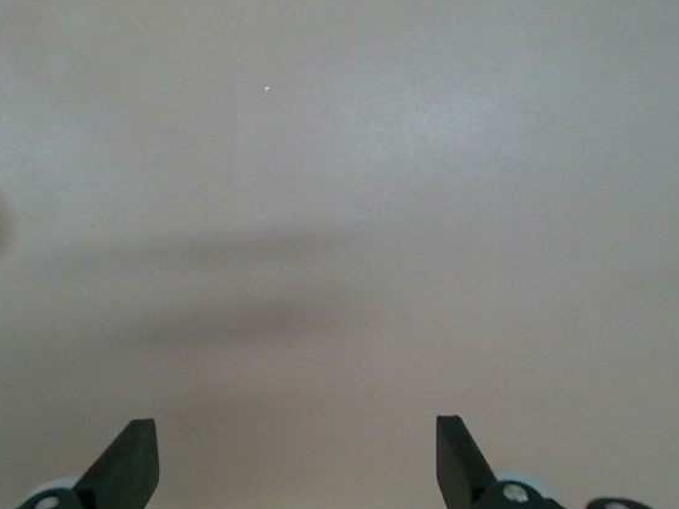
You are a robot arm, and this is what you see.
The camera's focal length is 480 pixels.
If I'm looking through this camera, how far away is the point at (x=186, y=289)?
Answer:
0.598 m
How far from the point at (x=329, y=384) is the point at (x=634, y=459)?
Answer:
0.408 m
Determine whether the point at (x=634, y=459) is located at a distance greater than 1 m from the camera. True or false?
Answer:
false
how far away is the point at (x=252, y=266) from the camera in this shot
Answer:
0.590 m
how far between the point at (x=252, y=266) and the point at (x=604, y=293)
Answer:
0.436 m
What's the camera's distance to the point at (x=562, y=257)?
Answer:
0.579 m
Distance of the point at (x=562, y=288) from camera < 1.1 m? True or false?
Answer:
true
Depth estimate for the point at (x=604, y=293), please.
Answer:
0.585 m
